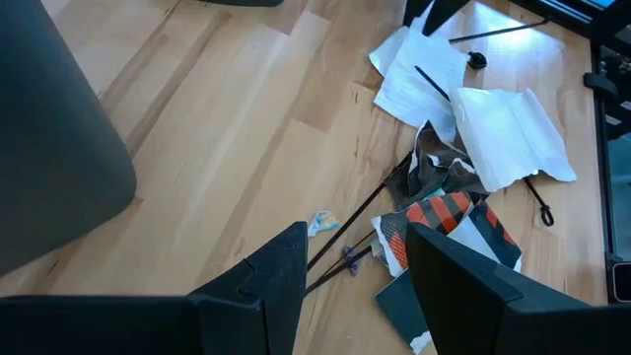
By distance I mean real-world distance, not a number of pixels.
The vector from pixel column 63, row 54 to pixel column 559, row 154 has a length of 492 mm.
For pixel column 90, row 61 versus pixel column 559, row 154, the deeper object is pixel column 559, row 154.
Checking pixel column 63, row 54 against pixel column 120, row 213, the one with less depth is pixel column 63, row 54.
